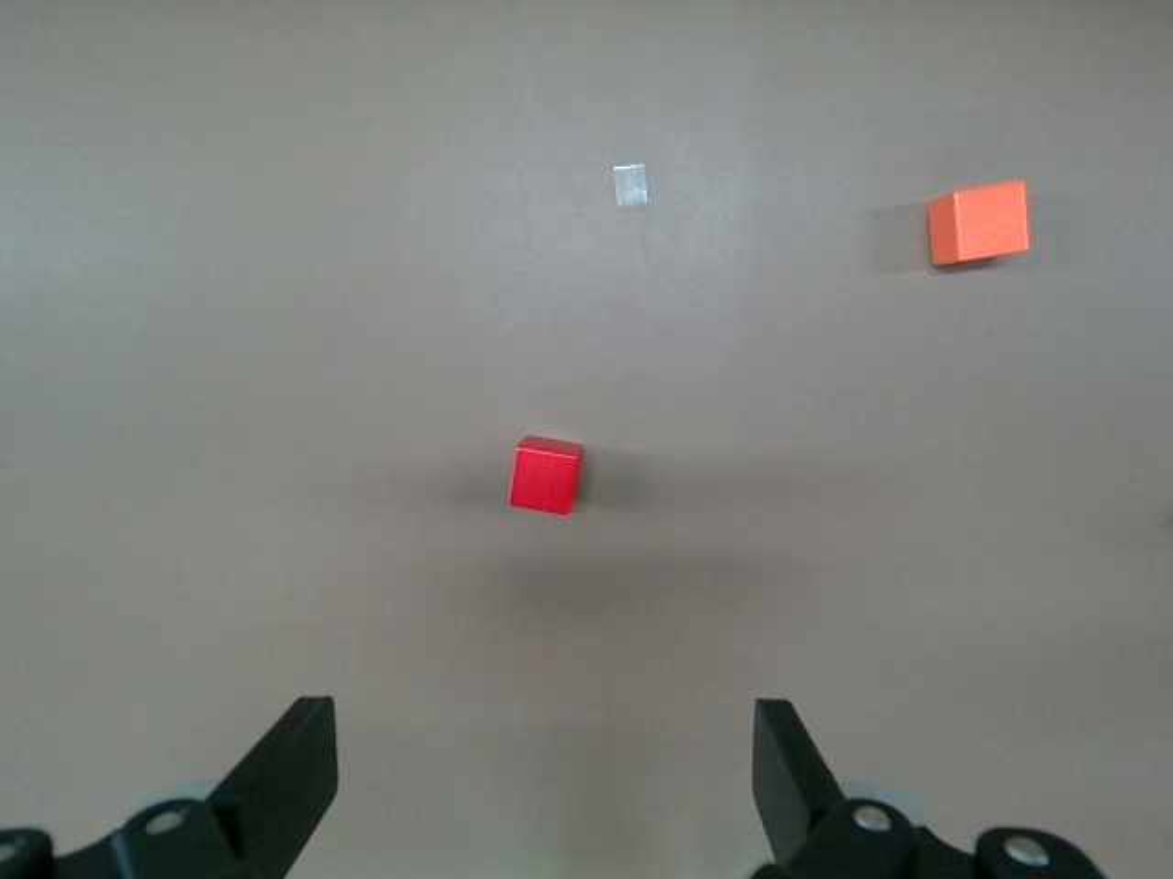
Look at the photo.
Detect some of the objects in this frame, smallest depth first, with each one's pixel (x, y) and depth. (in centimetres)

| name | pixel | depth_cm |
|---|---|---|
| orange block | [979, 222] | 50.5 |
| red cube | [545, 477] | 54.4 |
| clear plastic square | [631, 184] | 55.1 |

